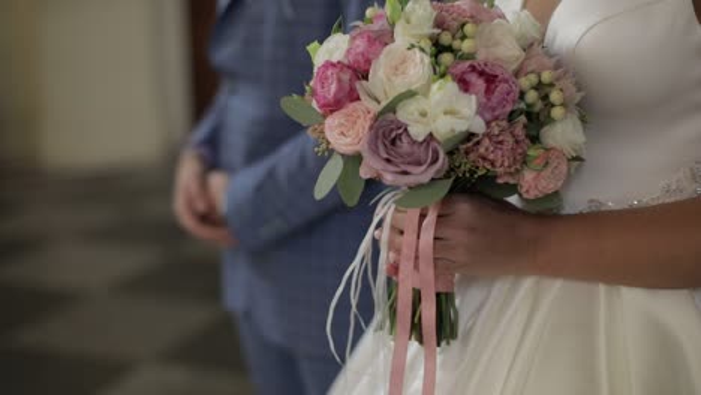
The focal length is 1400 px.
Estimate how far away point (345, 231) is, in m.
1.341
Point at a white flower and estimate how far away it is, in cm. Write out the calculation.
Position in the image: (441, 112)
Endpoints: (397, 114), (477, 109)
Span in pixels = √((477 - 397)² + (114 - 109)²) = 80 px
Real span ≈ 5.8 cm
Distance = focal length · real span / span in pixels = 1400 · 5.8 / 80 = 101.5 cm
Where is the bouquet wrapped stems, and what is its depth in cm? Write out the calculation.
Position in the image: (441, 316)
Endpoints: (388, 304), (457, 325)
Span in pixels = √((457 - 388)² + (325 - 304)²) = 72 px
Real span ≈ 5.9 cm
Distance = focal length · real span / span in pixels = 1400 · 5.9 / 72 = 114.7 cm
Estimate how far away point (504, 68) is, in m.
1.043
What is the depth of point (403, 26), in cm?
104.5
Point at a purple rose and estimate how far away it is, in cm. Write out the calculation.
Position in the image: (400, 156)
Endpoints: (366, 144), (447, 169)
Span in pixels = √((447 - 366)² + (169 - 144)²) = 85 px
Real span ≈ 6.3 cm
Distance = focal length · real span / span in pixels = 1400 · 6.3 / 85 = 103.8 cm
